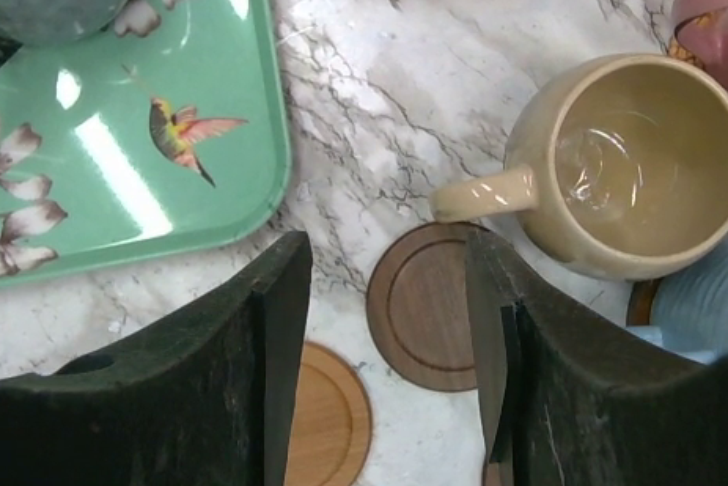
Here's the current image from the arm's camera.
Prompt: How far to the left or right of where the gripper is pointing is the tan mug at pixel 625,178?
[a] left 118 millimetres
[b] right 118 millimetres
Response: b

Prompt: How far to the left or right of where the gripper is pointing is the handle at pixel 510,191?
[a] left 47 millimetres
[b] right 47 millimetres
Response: b

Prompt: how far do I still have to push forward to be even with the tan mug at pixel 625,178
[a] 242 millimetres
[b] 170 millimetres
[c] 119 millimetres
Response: c

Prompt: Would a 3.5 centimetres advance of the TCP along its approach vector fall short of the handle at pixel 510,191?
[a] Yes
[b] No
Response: a

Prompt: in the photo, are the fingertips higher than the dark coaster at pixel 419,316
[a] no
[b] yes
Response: b

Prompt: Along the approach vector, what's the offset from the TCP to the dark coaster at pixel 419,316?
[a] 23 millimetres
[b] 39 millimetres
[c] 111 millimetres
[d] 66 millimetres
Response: d

